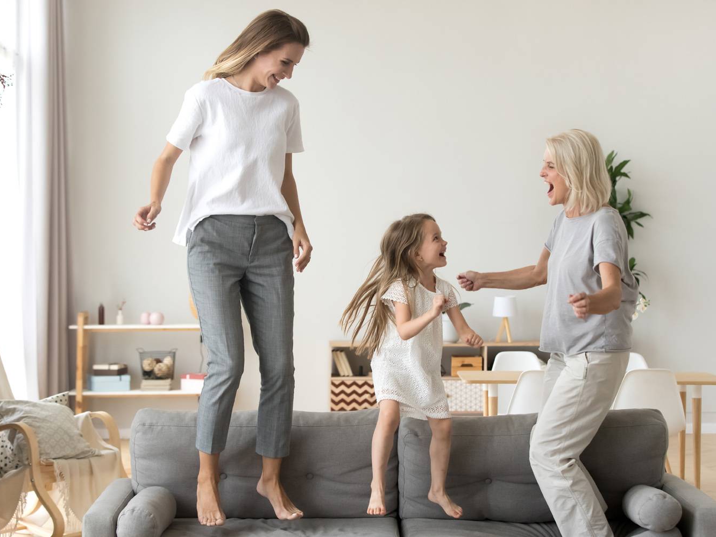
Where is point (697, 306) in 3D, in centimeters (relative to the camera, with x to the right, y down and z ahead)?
(267, 30, 566)

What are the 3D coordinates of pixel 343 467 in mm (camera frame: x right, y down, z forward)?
(-46, 637, 2338)

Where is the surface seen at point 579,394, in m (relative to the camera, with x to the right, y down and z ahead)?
(0.64, 0.37, 2.11)

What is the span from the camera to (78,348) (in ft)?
17.0

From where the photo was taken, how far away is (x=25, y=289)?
194 inches

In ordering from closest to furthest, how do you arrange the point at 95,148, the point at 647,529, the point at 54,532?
1. the point at 647,529
2. the point at 54,532
3. the point at 95,148

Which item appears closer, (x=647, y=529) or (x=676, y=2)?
(x=647, y=529)

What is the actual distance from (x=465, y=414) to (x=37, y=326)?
3.07m

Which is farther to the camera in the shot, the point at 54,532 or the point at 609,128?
the point at 609,128

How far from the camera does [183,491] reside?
2.29 m

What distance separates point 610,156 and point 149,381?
149 inches

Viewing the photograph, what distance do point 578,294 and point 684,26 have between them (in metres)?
4.68

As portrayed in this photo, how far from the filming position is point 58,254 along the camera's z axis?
17.4ft

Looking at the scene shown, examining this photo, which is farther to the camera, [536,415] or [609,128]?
[609,128]

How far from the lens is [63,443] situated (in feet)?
10.8

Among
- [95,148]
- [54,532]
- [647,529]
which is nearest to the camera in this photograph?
[647,529]

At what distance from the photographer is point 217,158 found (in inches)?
89.0

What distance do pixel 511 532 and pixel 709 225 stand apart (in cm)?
432

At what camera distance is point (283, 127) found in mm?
2362

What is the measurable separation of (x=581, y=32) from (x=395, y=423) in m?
4.41

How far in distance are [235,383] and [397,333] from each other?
582 mm

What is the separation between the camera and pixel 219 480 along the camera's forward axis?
2.30 meters

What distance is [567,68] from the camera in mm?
5698
